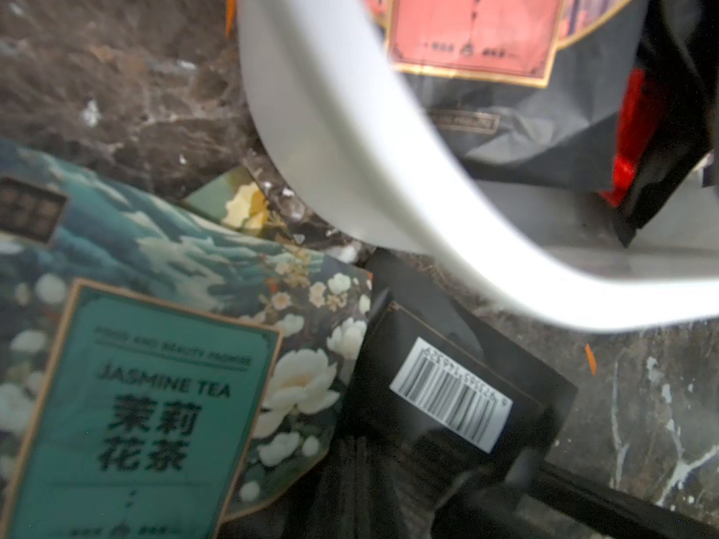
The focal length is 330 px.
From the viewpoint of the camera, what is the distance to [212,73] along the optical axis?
0.079 m

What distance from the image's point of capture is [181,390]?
7.5 cm

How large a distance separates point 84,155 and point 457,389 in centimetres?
10.2

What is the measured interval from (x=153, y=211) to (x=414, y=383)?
0.238 feet

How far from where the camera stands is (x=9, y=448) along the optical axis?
64mm

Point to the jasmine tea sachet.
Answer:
(141, 417)

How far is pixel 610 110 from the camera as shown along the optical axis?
7.7cm

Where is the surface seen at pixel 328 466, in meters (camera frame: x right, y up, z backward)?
(-0.007, -0.045, -0.082)

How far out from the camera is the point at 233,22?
0.081 metres

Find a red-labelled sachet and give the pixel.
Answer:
[472, 27]

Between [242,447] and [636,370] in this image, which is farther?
[636,370]

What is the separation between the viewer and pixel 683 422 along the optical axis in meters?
0.190

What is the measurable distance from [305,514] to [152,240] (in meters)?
0.071

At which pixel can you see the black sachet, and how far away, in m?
(450, 396), 0.089 m

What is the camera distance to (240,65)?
0.082m

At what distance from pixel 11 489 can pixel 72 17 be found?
0.289ft

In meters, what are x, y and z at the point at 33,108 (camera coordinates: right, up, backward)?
(-0.065, 0.030, -0.066)

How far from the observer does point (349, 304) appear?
0.083 metres

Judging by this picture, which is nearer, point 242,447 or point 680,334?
point 242,447
